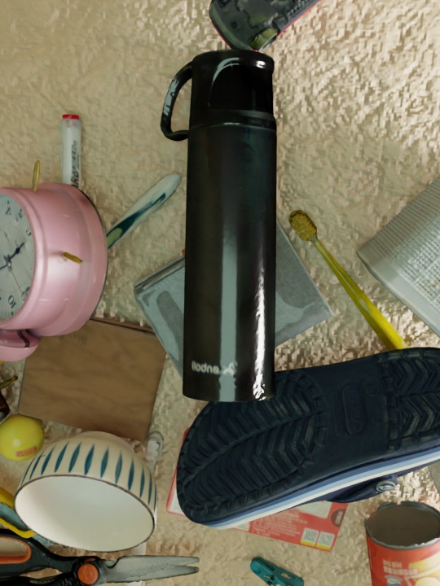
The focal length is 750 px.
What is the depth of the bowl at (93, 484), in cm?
62.7
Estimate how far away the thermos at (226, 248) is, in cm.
54.8
